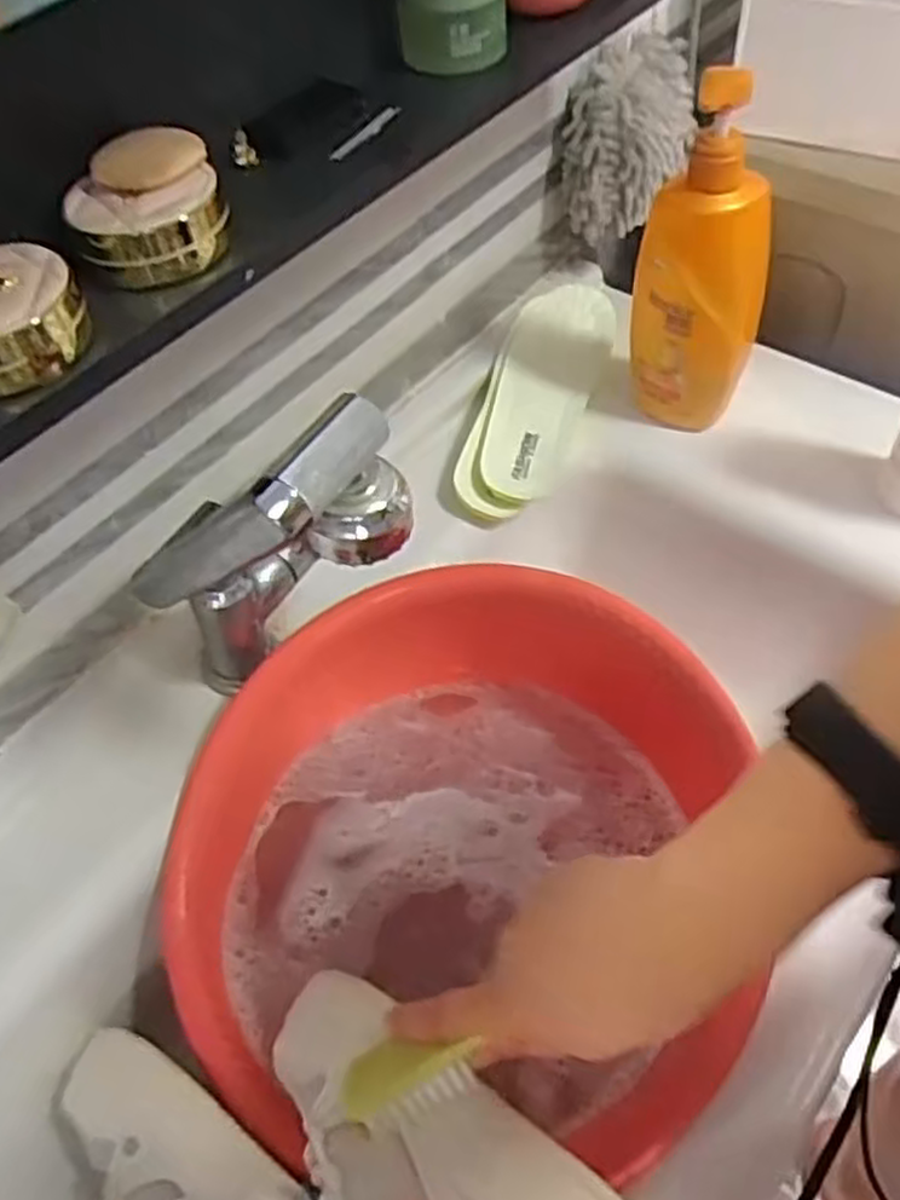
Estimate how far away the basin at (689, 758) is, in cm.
54.0
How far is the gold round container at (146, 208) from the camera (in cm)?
43.0
